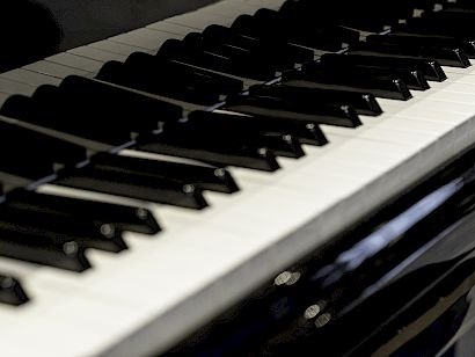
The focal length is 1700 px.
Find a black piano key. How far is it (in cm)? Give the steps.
Pixel: (134, 184)
Edge pixels: (60, 176), (204, 198)
Apparent size = √((204 - 60)² + (198 - 176)²) = 146 px
Real size ≈ 7.8 cm
Distance = focal length × real size / apparent size = 1700 × 7.8 / 146 = 90.8 cm
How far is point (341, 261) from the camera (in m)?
0.923
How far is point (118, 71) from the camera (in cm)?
103.4
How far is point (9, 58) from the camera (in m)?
0.973
